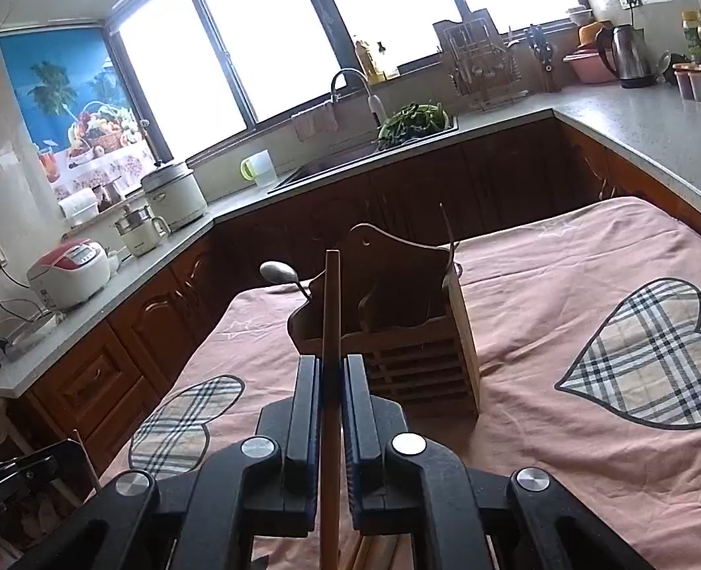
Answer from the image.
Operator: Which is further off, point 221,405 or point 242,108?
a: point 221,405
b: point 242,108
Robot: b
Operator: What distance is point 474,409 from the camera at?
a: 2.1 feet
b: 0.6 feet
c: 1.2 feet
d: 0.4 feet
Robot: c
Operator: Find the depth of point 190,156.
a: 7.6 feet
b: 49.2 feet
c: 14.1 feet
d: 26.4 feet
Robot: a
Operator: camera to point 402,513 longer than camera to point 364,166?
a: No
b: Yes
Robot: a
